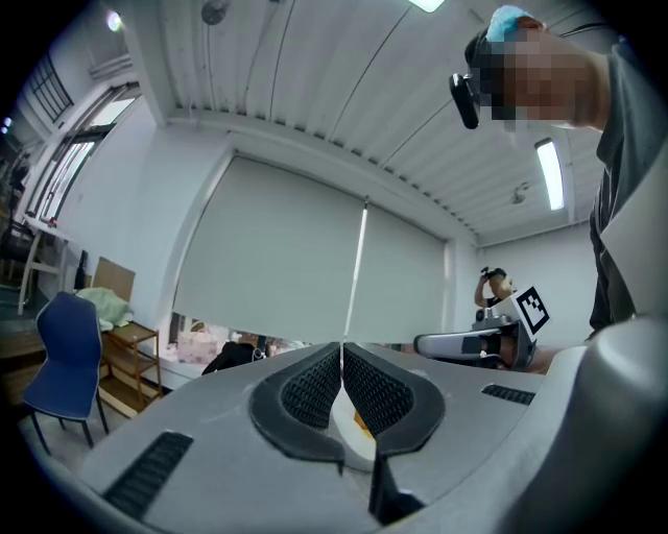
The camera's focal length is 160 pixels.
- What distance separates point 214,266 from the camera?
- 1.222m
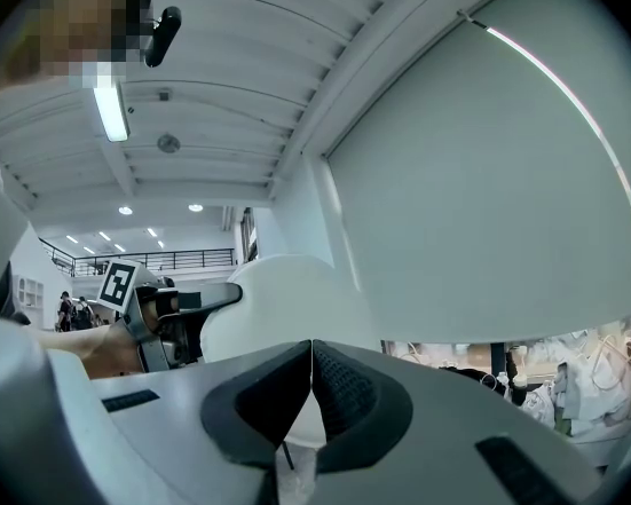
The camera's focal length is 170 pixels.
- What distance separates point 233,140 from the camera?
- 1.579m
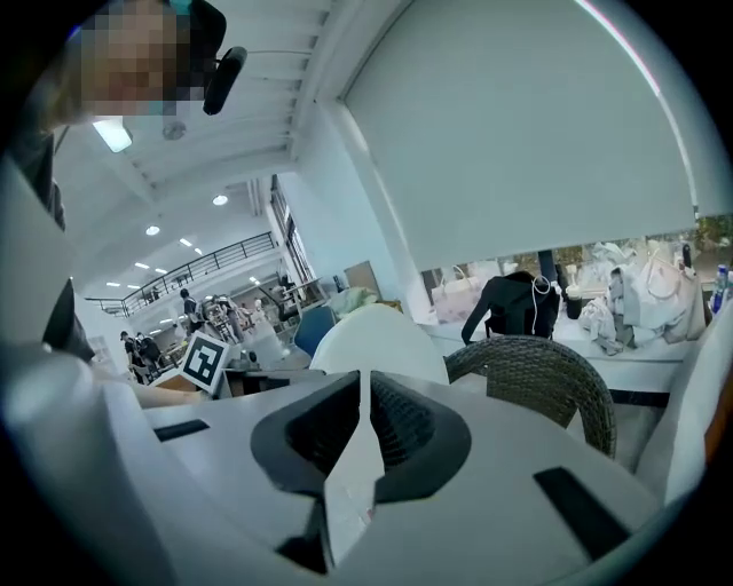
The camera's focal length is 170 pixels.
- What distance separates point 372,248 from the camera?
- 1.432m
